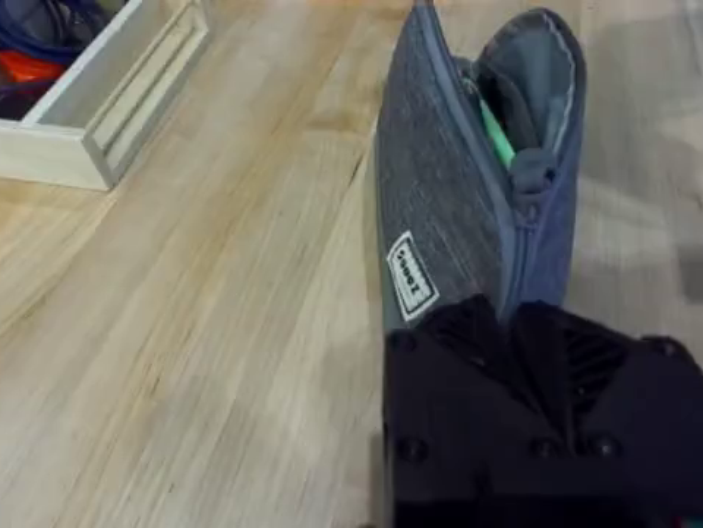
- camera-to-spot at pixel (18, 499) distance (millimetres): 231
- distant one of the spot at pixel (372, 267), the spot at pixel (459, 319): spot at pixel (372, 267)
- the spot at pixel (18, 499) ↔ the spot at pixel (648, 492) distance (millimetres): 247
- the spot at pixel (135, 304) ↔ the spot at pixel (459, 319) distance (millimetres): 197
- the spot at pixel (43, 335) depth estimate (millimetres): 280
- estimated depth of the spot at pixel (258, 248) (millimetres): 308
- the spot at pixel (648, 492) depth (millimetres): 85
- the spot at pixel (135, 304) observed depth (millimetres): 288
